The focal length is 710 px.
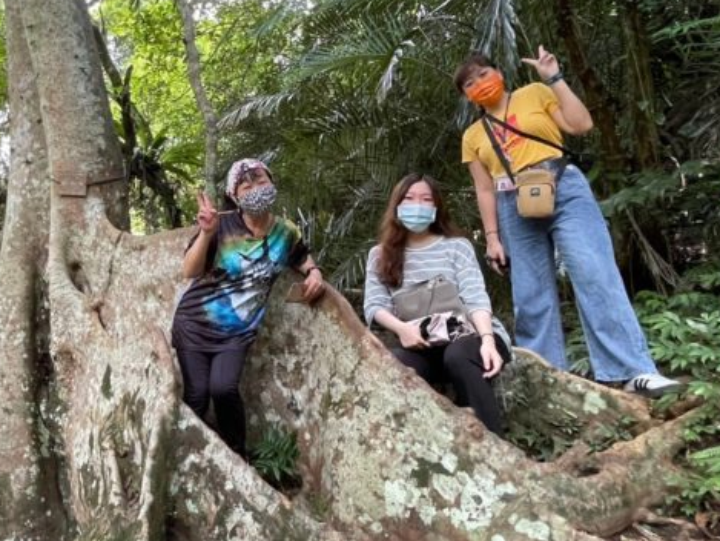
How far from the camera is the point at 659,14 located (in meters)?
5.75

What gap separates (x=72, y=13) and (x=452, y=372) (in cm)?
289

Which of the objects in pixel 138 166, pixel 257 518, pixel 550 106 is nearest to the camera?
pixel 257 518

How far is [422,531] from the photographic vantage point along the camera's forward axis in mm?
2950

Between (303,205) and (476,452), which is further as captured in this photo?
(303,205)

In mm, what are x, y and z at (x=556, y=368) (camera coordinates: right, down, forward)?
(856, 442, 3627)

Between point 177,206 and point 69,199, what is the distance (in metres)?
3.34

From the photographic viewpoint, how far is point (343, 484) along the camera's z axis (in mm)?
3169

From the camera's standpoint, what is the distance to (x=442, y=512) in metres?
2.94

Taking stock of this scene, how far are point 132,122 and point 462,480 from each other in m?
4.79

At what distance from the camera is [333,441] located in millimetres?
3267

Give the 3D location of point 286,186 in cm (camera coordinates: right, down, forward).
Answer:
(-71, -77, 651)

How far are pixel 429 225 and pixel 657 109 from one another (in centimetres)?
262

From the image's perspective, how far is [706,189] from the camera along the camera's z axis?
4540 millimetres

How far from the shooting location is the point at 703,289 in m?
4.58

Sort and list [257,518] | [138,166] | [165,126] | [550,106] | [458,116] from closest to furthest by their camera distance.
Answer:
[257,518] < [550,106] < [458,116] < [138,166] < [165,126]

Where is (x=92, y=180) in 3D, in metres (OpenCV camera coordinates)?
(-1.53, -0.51, 3.84)

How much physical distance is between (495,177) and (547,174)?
0.33 meters

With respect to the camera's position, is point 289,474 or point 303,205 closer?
point 289,474

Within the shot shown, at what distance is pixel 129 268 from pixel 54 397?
0.83 m

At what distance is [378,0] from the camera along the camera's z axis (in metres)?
5.18

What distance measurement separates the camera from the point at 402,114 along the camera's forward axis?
6.03 metres

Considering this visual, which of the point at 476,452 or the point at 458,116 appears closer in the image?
the point at 476,452
